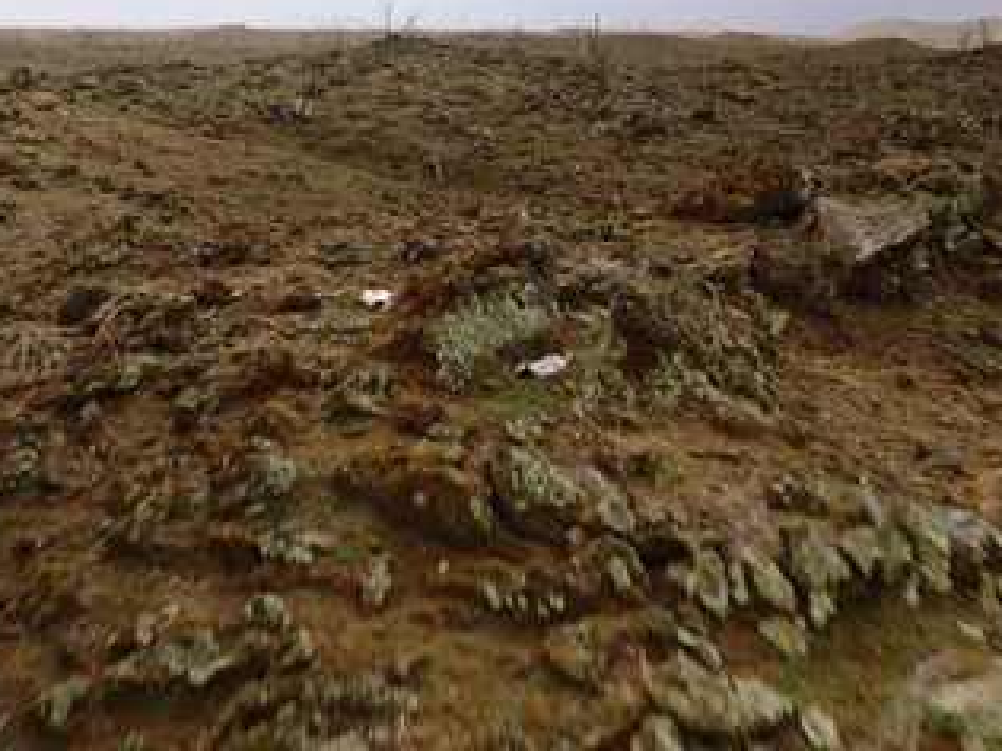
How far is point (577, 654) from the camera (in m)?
2.594
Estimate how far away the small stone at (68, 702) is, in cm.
249.8
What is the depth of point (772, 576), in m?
2.901
